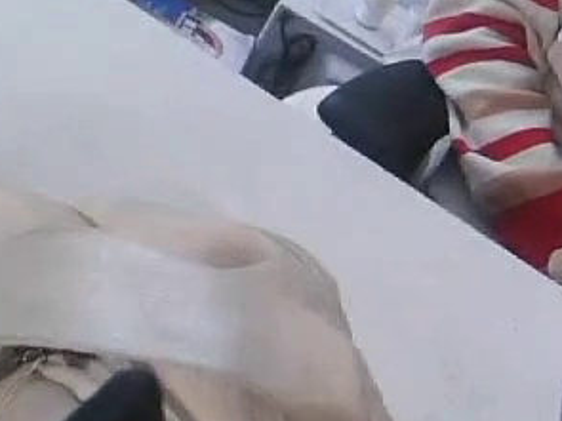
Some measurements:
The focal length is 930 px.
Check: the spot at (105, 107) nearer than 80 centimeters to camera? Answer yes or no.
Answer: yes
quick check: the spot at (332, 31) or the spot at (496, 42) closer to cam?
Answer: spot at (496, 42)
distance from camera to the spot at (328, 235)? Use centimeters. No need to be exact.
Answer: 54
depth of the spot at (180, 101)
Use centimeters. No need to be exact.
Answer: 56
